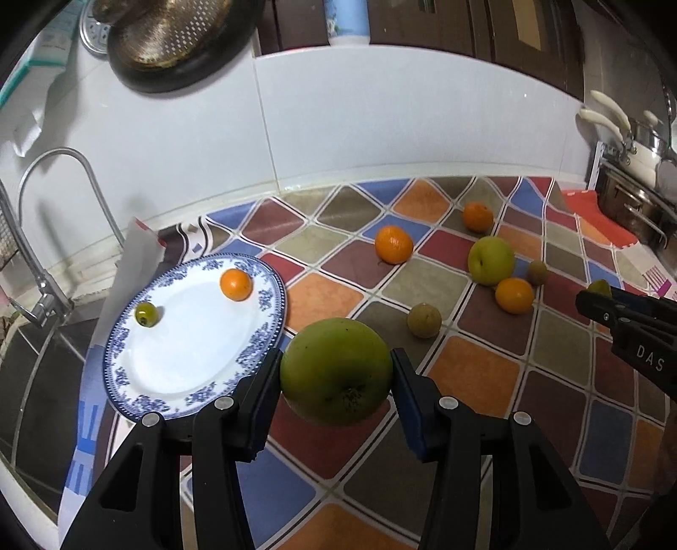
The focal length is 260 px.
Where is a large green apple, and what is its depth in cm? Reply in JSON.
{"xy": [336, 376], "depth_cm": 9.2}
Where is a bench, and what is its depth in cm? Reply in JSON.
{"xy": [486, 372], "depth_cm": 16.7}
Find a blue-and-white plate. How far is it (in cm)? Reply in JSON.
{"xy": [262, 338], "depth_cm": 20.4}
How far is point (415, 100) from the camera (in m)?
0.290
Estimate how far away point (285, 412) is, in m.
0.165
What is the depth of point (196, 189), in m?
0.332
